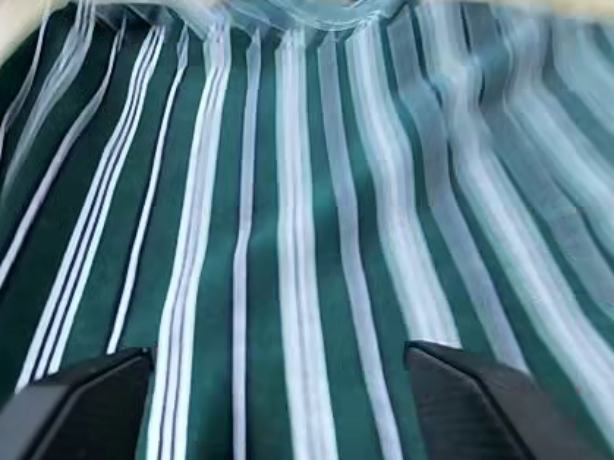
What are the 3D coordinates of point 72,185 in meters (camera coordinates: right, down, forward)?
(-0.099, -0.018, 0.191)

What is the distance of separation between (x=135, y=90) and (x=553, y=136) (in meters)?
0.194

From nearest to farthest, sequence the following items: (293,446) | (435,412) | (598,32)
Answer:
(435,412) < (293,446) < (598,32)

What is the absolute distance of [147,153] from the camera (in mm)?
206

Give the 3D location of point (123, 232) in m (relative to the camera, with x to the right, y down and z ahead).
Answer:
(-0.072, 0.001, 0.176)

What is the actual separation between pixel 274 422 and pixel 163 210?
10.1 centimetres

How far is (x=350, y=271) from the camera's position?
0.157 m

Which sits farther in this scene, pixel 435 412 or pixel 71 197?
pixel 71 197

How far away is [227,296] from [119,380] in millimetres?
72

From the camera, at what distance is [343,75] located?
0.236 metres

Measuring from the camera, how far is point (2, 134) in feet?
0.654

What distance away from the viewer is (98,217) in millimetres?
181

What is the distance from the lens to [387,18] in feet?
0.846

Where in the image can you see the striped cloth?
[295, 293]

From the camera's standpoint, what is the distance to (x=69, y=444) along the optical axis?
0.062 m

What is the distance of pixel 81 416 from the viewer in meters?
0.065

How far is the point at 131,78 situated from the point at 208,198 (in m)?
0.096
